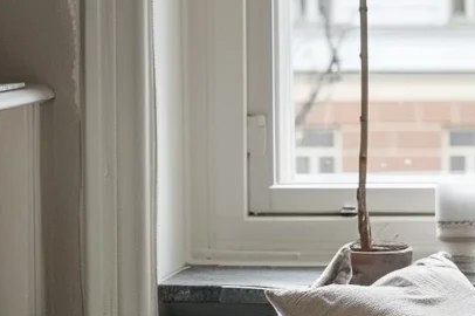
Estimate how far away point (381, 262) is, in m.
2.857
